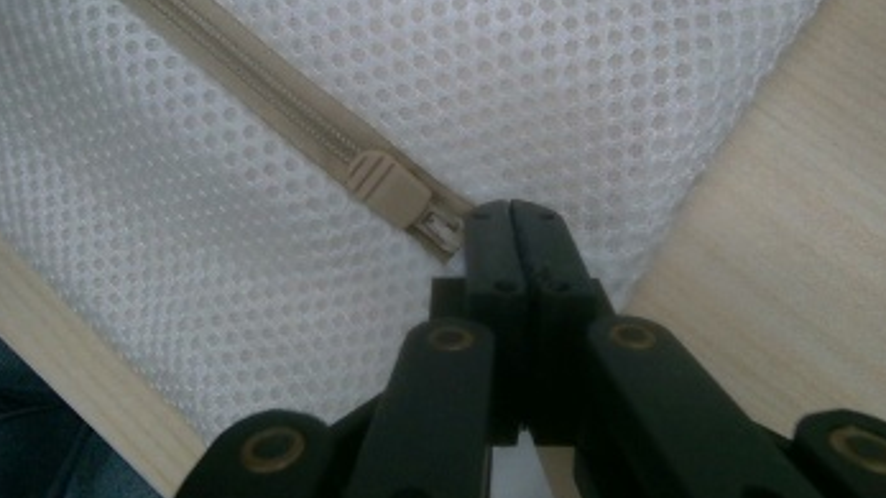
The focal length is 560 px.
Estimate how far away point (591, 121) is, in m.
0.11
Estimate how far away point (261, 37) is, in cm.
12.0
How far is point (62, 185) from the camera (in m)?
0.13
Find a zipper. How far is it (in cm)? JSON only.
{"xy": [417, 203], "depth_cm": 11.0}
